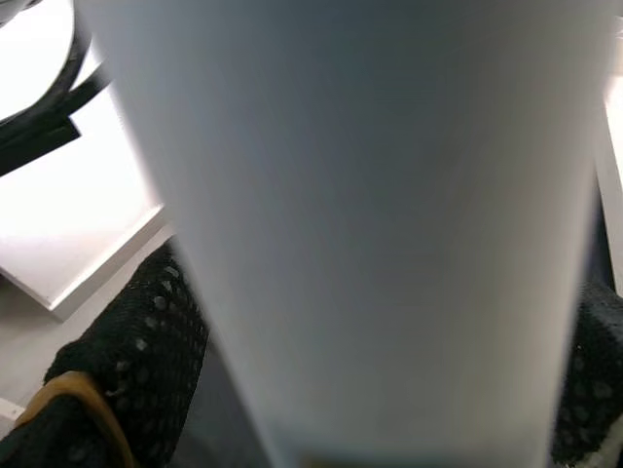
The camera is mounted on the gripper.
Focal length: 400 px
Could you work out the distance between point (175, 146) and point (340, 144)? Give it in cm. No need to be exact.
2 centimeters
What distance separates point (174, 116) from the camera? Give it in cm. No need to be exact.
5 centimeters
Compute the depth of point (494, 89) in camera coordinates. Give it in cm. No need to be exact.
4 centimeters
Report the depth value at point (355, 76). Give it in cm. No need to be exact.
4 centimeters
